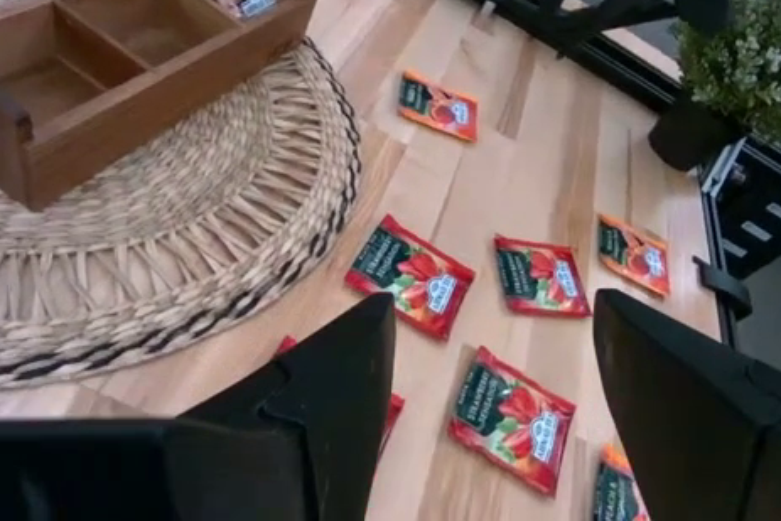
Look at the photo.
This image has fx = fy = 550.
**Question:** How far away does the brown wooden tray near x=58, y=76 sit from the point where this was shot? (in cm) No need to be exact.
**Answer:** 32 centimeters

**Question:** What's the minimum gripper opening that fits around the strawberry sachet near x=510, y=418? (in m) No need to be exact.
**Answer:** 0.07 meters

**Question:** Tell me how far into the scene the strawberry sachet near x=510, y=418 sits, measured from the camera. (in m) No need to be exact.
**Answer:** 0.33 meters

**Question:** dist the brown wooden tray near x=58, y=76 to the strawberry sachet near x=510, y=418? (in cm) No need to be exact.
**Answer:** 33 centimeters

